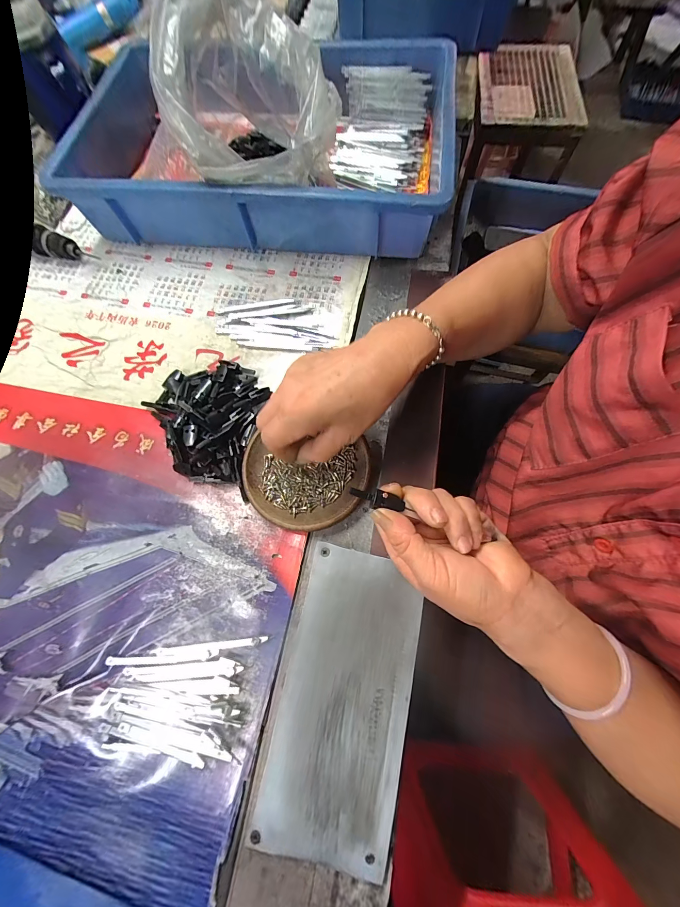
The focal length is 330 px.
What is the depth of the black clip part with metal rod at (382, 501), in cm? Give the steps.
Opposite edges: (350, 489), (415, 515)
Real span ≈ 5.1 cm
Span in the image = √((415 - 350)² + (515 - 489)²) = 70 px
Distance = focal length × real span / span in the image = 330 × 5.1 / 70 = 24.0 cm
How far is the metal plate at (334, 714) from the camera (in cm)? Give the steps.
Opposite edges: (375, 556), (315, 862)
Real span ≈ 23.6 cm
Span in the image = √((375 - 315)² + (862 - 556)²) = 312 px
Distance = focal length × real span / span in the image = 330 × 23.6 / 312 = 25.0 cm
